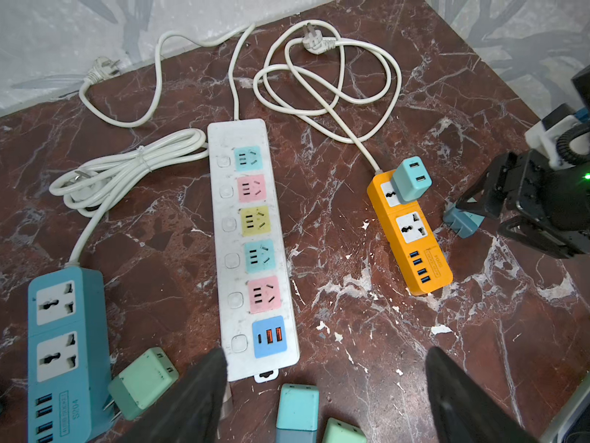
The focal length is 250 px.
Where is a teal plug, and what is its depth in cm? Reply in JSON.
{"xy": [412, 180], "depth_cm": 29.8}
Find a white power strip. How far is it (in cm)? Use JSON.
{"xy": [257, 322], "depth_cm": 27.2}
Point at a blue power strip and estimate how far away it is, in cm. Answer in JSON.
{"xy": [68, 342], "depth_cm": 24.8}
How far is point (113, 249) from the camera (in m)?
0.308
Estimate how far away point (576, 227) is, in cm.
22.6
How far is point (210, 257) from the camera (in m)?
0.318
